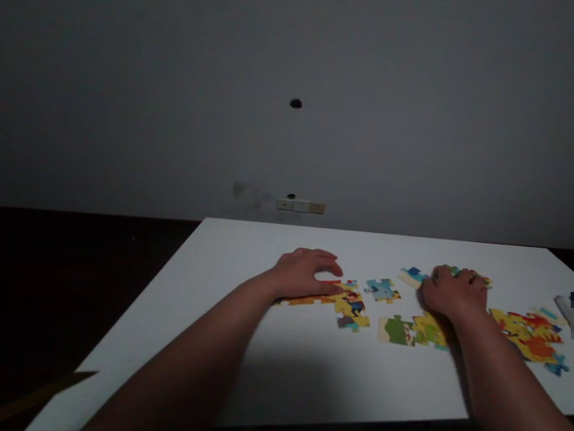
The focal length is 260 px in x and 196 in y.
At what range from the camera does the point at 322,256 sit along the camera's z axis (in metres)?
0.460

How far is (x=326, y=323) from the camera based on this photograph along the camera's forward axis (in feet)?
1.222

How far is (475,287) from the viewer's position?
36.8 cm

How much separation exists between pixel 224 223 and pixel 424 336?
1.600ft

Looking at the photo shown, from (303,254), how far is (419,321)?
249 mm

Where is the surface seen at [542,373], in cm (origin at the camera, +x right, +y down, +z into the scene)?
(36.9, 30.7, 27.2)

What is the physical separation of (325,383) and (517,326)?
1.158 feet

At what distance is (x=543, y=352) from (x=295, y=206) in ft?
4.018

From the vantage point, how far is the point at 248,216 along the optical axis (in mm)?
1436

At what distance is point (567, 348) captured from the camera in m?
0.299

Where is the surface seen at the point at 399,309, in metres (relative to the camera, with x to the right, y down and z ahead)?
(0.184, 0.210, 0.386)

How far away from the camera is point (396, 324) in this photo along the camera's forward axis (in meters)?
0.358

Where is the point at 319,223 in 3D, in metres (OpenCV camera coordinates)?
(0.185, 0.063, 1.491)

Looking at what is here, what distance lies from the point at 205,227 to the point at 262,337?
343mm

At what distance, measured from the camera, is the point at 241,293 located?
0.372 m

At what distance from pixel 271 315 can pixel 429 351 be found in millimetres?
247

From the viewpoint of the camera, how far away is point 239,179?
4.497ft

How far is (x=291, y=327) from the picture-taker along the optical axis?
1.211 ft
